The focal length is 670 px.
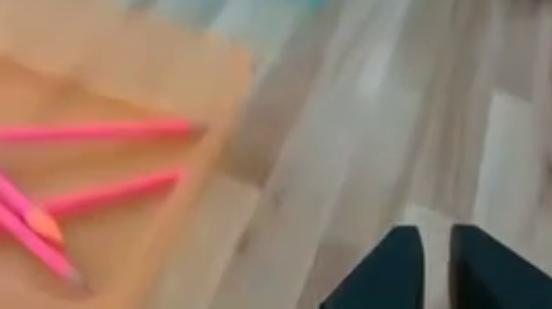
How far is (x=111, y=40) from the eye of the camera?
439 millimetres

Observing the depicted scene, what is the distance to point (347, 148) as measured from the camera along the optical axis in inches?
18.26

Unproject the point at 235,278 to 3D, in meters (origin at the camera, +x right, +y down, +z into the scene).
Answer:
(-0.021, 0.069, 0.384)

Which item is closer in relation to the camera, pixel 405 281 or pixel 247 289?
pixel 405 281

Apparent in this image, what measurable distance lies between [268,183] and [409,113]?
13.2cm

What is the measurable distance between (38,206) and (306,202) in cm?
15.1

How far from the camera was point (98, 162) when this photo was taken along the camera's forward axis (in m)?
0.425

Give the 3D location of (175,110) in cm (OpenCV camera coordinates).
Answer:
(-6.4, -2.9, 46.0)

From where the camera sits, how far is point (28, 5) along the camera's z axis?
1.449 ft

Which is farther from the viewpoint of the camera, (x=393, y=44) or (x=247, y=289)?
(x=393, y=44)

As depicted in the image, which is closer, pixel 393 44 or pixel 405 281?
pixel 405 281

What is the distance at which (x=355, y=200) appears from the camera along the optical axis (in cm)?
43.4

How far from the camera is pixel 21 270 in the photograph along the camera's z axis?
0.370m

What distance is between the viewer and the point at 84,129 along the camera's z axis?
0.428 m

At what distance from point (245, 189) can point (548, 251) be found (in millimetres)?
202

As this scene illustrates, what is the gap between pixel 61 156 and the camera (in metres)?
0.425

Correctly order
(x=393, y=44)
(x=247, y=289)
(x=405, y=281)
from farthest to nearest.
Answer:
(x=393, y=44) → (x=247, y=289) → (x=405, y=281)

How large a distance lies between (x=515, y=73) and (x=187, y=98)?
281 mm

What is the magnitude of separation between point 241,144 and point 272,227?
6.9 centimetres

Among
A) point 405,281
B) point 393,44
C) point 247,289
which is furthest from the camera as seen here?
point 393,44

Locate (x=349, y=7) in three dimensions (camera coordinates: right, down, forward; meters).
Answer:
(0.065, -0.128, 0.579)

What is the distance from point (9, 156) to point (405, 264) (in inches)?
14.70

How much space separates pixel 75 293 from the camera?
14.40 inches
